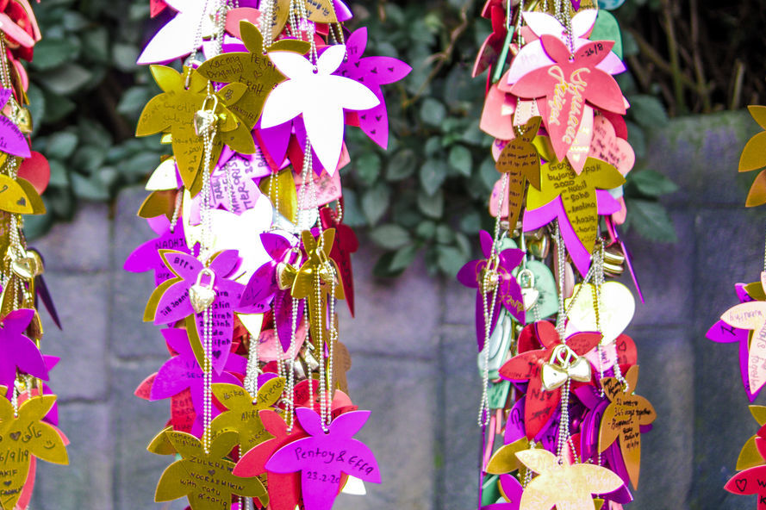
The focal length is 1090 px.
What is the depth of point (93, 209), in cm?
106.0
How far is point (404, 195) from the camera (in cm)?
105.5
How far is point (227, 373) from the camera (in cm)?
70.6
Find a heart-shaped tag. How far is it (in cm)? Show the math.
Pixel: (607, 310)
Edge pixels: (568, 309), (635, 309)
Size in the image = 635 - 568 = 67 px
True size ≈ 4.5 cm
Depth = focal length · true size / size in the image = 1090 · 4.5 / 67 = 73.2 cm
